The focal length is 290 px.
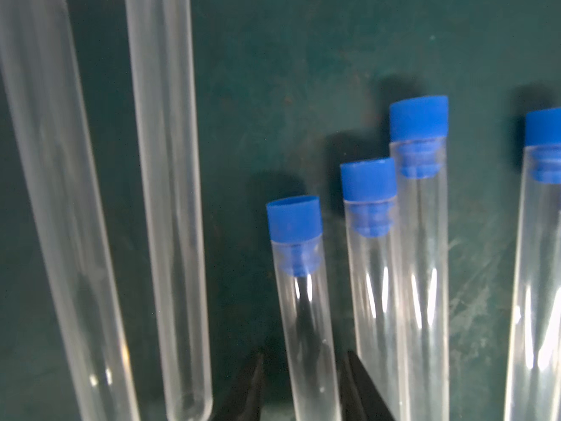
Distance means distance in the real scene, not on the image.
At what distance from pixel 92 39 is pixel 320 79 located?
0.060 m

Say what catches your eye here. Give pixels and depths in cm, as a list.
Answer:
- outermost stoppered tube (302, 301): 8.4 cm

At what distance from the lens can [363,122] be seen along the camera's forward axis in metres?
0.082

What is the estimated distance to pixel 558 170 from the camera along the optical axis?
7.9cm

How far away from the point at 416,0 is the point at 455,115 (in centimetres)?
3.2

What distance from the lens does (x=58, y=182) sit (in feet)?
0.275

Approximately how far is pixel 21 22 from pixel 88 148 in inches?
1.26

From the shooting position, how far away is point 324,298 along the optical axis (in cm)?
8.7

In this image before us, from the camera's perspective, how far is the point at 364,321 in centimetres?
8.8

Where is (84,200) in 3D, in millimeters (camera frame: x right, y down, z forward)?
(-54, -2, 85)

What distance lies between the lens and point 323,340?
0.087m

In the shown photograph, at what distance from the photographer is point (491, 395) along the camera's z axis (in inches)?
3.76

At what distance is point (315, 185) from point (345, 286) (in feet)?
0.103

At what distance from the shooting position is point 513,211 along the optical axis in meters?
0.086

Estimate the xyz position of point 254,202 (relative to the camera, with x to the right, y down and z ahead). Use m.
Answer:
(-0.007, -0.002, 0.085)
